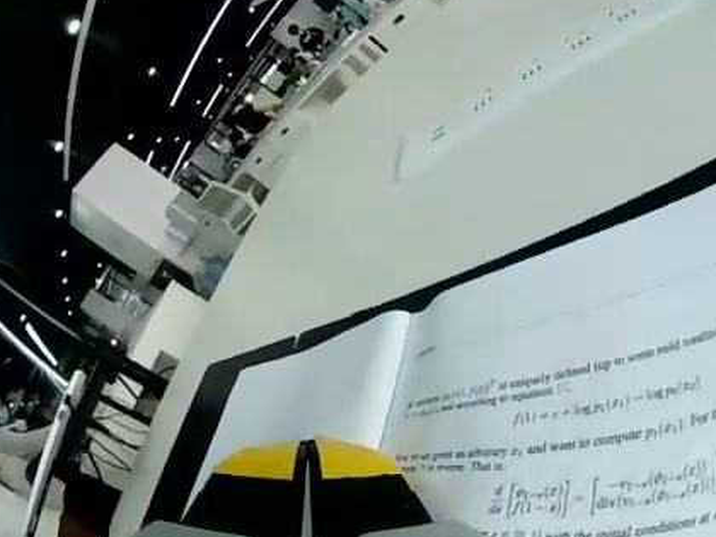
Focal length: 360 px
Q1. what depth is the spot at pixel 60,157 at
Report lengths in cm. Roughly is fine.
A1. About 291 cm.

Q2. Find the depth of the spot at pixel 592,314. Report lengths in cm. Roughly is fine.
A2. That's 8 cm.

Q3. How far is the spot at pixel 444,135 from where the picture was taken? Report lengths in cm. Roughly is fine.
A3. It's roughly 23 cm from the lens.

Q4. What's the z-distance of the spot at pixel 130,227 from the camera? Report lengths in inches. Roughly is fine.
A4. It's 143 in away.

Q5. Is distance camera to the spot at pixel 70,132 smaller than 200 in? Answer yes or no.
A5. Yes.

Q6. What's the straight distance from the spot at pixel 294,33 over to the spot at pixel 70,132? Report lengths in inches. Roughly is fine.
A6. Approximately 139 in.

